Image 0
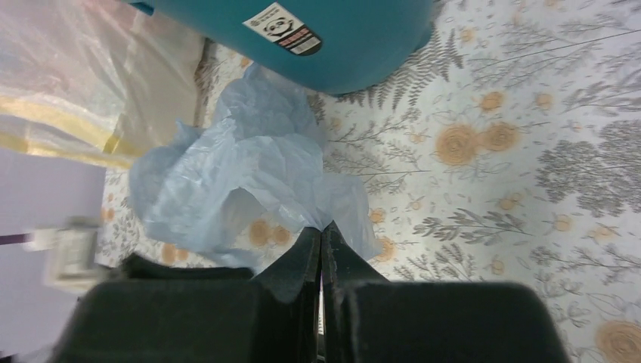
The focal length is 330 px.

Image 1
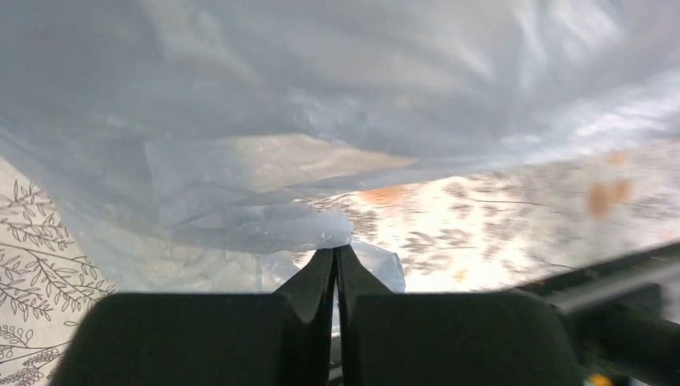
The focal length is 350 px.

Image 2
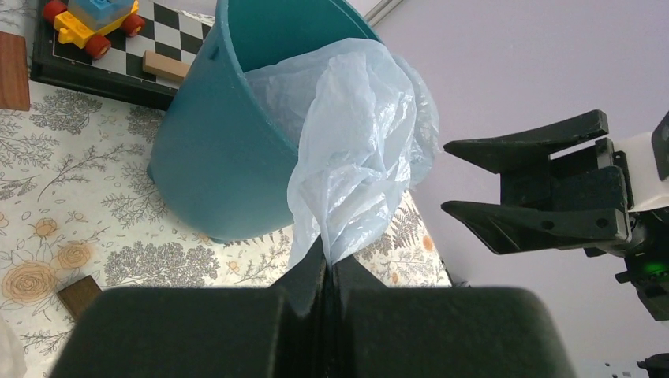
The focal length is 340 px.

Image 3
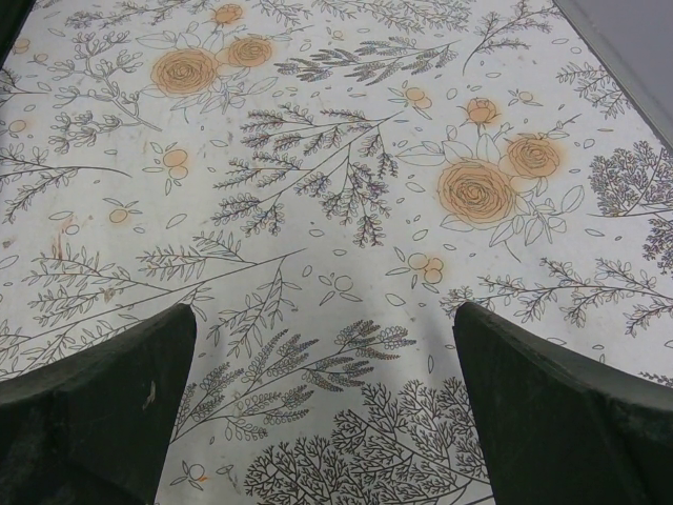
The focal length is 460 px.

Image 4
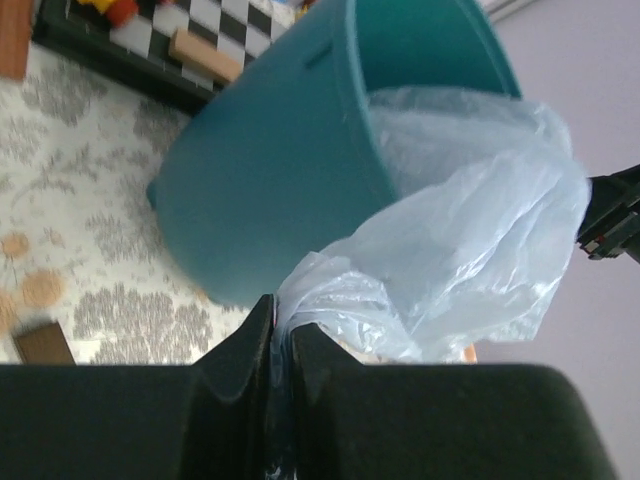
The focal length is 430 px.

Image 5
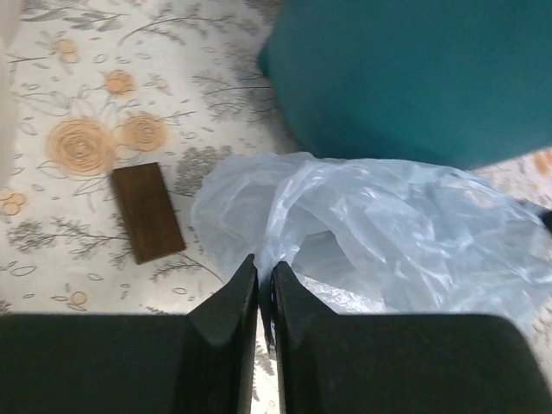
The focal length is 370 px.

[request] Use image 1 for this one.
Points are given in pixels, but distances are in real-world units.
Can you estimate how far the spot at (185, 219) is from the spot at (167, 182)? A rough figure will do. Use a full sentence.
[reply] The actual distance between the spot at (167, 182) and the spot at (185, 219) is close to 23 millimetres.
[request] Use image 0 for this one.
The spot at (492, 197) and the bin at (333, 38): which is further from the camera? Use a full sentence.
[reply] In terms of distance to the camera, between the spot at (492, 197) and the bin at (333, 38) the larger belongs to the spot at (492, 197).
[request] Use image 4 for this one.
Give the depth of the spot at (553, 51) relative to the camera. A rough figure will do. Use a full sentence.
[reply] The scene depth at the spot at (553, 51) is 746 millimetres.
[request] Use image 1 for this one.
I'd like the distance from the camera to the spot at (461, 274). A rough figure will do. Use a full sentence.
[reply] The spot at (461, 274) sits 287 millimetres from the camera.
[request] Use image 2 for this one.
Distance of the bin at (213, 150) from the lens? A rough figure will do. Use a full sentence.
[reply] The scene depth at the bin at (213, 150) is 298 millimetres.
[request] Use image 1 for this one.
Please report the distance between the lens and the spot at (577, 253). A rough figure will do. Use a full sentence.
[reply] The distance from the camera to the spot at (577, 253) is 345 millimetres.
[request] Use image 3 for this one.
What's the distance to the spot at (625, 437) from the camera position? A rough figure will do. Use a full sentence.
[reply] The distance from the camera to the spot at (625, 437) is 65 millimetres.
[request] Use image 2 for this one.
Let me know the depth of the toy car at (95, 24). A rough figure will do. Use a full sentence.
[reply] Measured from the camera, the toy car at (95, 24) is 381 millimetres away.
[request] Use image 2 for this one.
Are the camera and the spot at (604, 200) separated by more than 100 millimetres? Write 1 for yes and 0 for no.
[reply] 1
